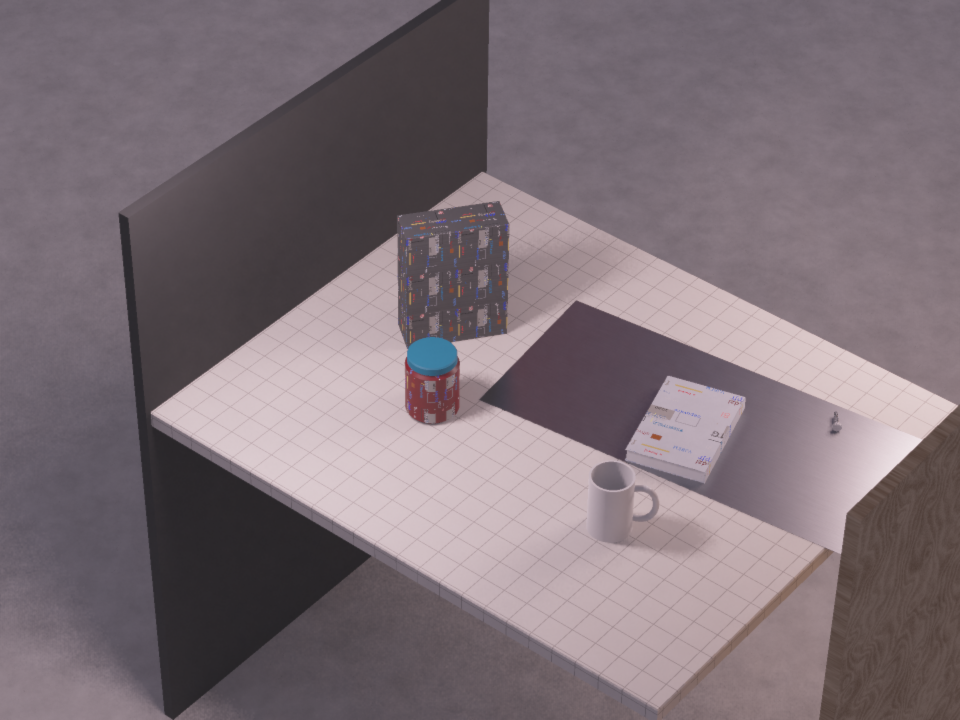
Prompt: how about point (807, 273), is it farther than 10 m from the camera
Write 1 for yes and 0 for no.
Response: 0

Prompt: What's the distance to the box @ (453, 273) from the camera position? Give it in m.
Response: ~4.23 m

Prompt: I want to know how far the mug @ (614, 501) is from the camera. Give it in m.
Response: ~3.93 m

